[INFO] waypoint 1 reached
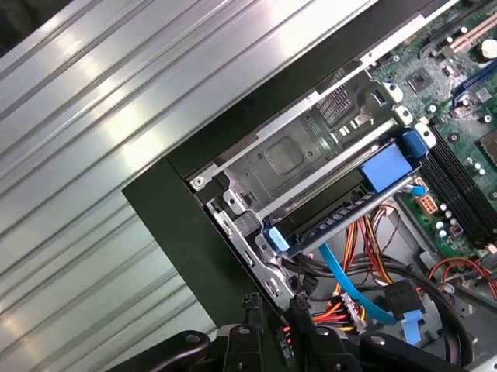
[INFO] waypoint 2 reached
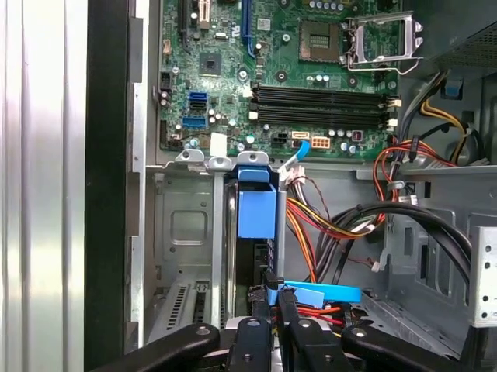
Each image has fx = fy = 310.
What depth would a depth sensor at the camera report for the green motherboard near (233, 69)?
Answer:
30.6 centimetres
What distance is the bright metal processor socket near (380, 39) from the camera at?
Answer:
32.0 centimetres
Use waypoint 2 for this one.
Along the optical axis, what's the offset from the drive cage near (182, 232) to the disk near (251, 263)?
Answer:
-14.4 centimetres
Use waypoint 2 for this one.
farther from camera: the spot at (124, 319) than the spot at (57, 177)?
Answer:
no
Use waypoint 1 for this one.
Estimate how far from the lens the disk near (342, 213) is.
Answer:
20.3 centimetres
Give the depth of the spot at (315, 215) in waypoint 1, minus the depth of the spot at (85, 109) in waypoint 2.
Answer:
5.6 centimetres
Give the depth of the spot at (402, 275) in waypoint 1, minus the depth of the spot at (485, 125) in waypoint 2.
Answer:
-4.7 centimetres
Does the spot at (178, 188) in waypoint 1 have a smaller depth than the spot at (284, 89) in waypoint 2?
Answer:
yes
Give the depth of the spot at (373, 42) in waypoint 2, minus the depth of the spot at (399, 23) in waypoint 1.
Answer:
14.2 centimetres
